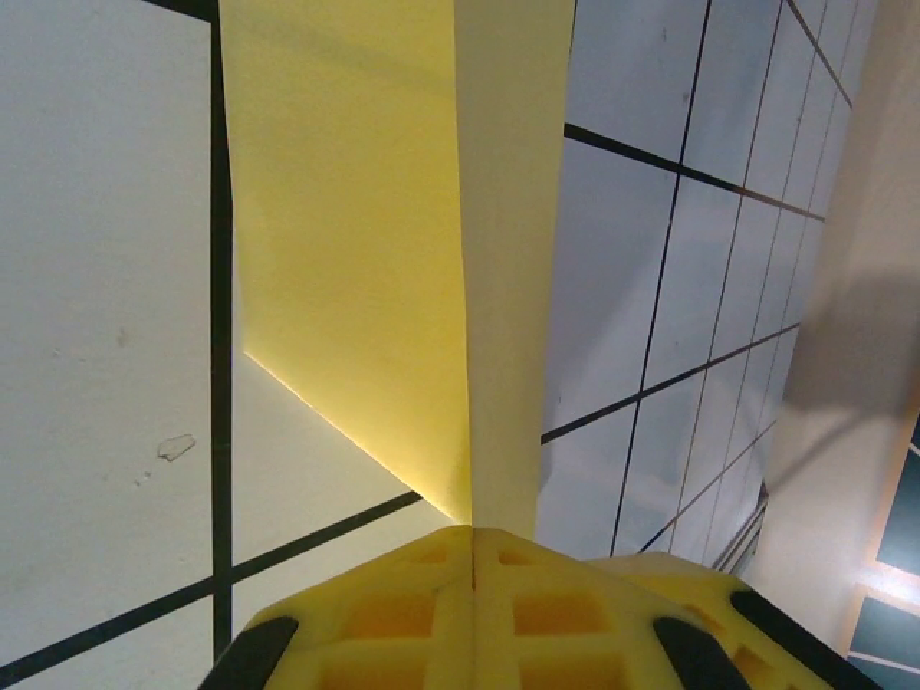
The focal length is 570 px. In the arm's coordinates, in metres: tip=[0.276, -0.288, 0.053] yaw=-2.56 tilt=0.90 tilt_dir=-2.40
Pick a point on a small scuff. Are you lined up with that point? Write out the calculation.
Small scuff: at (177, 446)
Where the gripper would land if lowered straight down: (304, 468)
Offset right in the picture ≈ -0.025 m
Offset up in the picture ≈ 0.015 m
Picture right, in the arm's axes = (cos(yaw), sin(yaw)) = (cos(-2.56), sin(-2.56)) = (-0.836, -0.549)
Picture up, in the arm's axes = (-sin(yaw), cos(yaw)) = (0.549, -0.836)
Move = offset right × picture right + offset up × picture up = -0.025 × (-0.836, -0.549) + 0.015 × (0.549, -0.836) = (0.029, 0.001) m
Goal = tip + move = (0.276, -0.288) + (0.029, 0.001) = (0.305, -0.287) m
Distance to move = √(0.029² + 0.001²) = 0.029 m
Lined up (within 0.02 m)? 0.029 ≥ 0.02, so no
